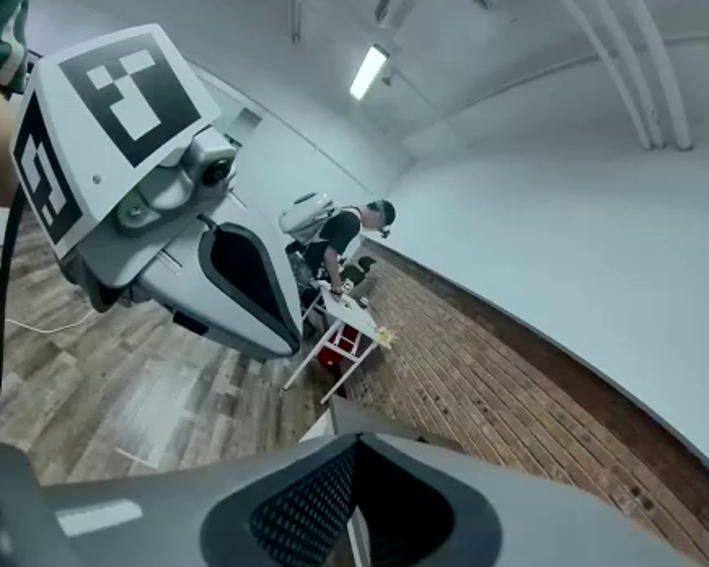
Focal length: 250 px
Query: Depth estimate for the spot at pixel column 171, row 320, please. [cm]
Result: 150.8
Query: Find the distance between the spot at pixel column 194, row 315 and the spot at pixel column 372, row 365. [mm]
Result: 2027
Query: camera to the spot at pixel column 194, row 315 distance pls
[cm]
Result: 11.7
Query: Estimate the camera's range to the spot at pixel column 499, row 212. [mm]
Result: 1650
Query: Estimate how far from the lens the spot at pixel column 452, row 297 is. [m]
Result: 1.748
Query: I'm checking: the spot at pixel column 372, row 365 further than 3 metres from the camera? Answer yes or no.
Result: No
